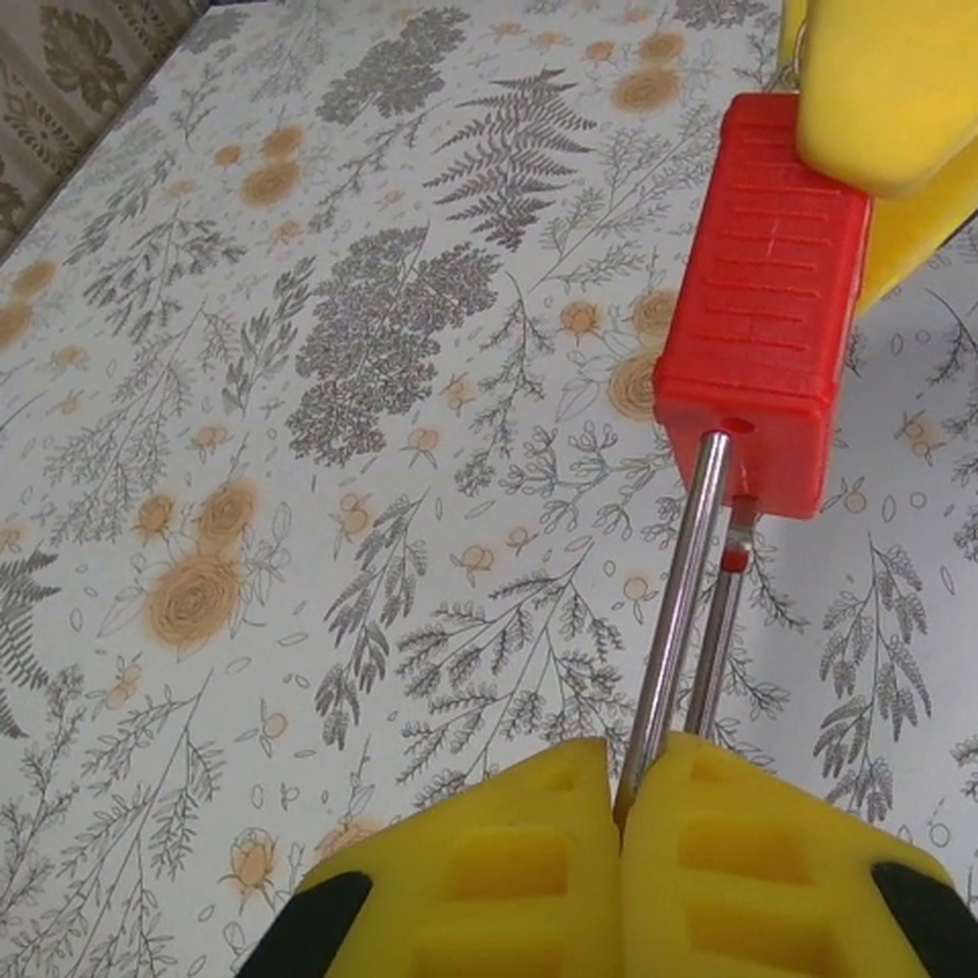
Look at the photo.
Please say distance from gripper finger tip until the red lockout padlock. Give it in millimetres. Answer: 50mm
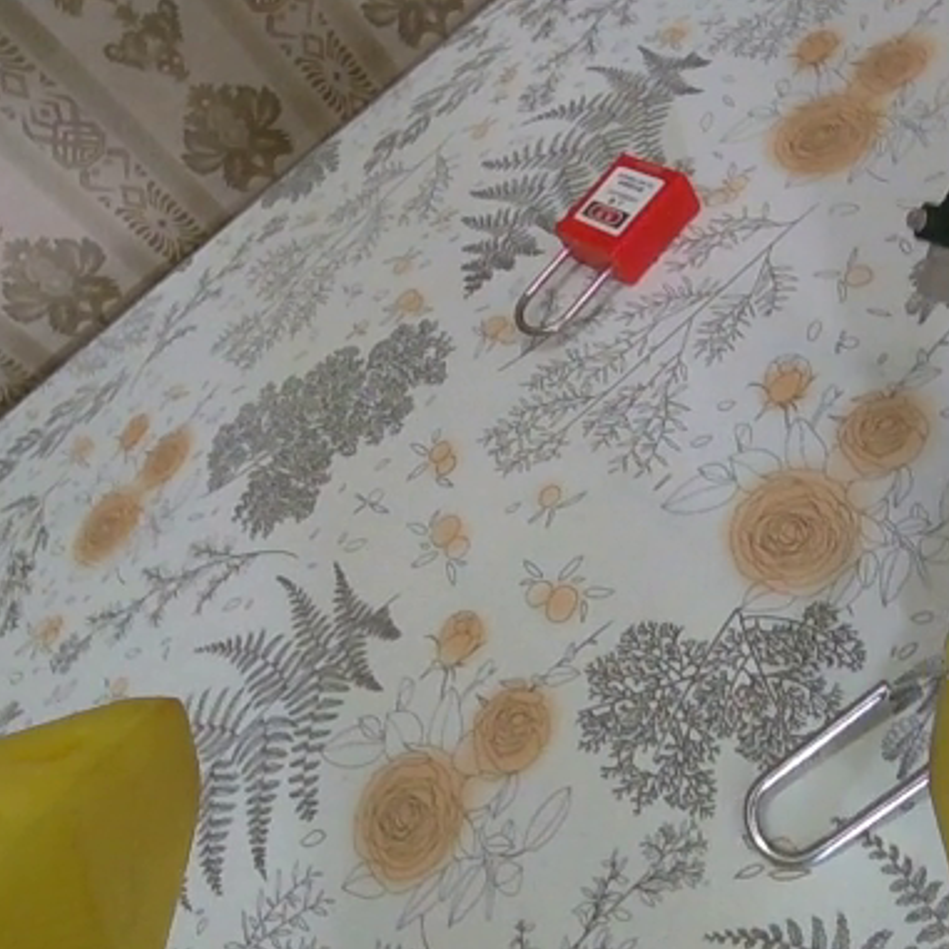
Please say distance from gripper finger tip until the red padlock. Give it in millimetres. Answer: 308mm
